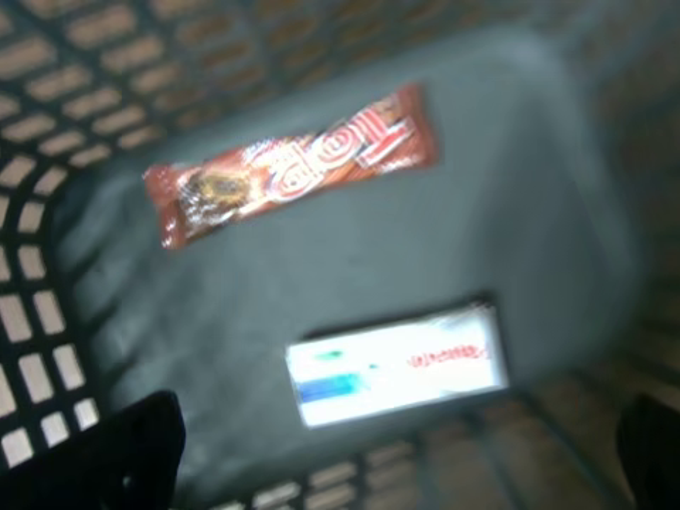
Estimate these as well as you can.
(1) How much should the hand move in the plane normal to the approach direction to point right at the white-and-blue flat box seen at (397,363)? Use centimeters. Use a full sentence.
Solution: The sideways and vertical offset from the gripper's axis to the white-and-blue flat box seen at (397,363) is 0.1 centimetres to the right and 11.5 centimetres down.
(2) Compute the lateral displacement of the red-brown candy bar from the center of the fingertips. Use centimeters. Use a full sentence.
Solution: The lateral offset of the red-brown candy bar from the gripper fingertips is 7.3 centimetres to the left.
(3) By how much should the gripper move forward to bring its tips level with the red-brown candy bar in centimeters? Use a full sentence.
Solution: The forward distance from the fingertips along the approach axis to the red-brown candy bar is 23.5 centimetres.
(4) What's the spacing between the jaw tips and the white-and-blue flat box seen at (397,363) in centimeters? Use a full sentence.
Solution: Right now, the white-and-blue flat box is 19.6 centimetres from the gripper tips.
